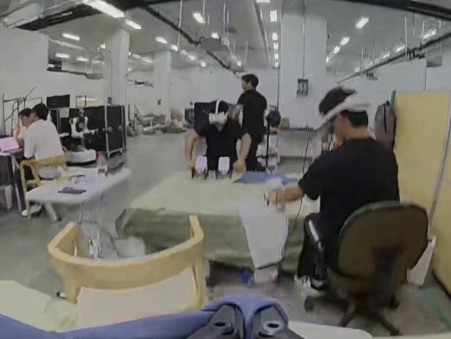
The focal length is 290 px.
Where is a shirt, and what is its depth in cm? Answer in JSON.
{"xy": [352, 176], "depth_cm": 111.4}
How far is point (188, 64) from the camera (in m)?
7.63
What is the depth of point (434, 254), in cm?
178.3
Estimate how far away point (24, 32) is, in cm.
410.9
